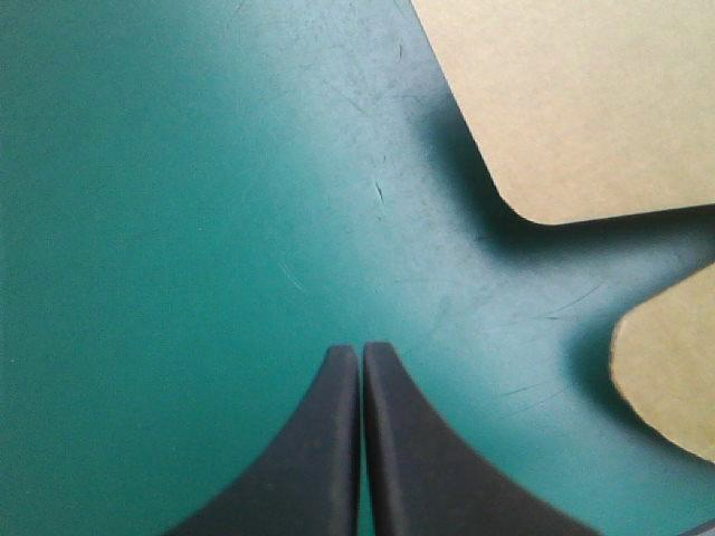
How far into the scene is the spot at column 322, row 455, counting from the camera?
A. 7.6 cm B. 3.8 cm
A
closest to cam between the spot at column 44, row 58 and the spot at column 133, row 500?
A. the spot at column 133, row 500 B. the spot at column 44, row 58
A
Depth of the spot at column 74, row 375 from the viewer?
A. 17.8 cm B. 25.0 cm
B
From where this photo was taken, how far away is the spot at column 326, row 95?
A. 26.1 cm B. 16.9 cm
A
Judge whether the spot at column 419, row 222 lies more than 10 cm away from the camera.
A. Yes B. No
A
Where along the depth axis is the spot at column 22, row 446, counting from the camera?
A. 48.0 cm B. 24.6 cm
B
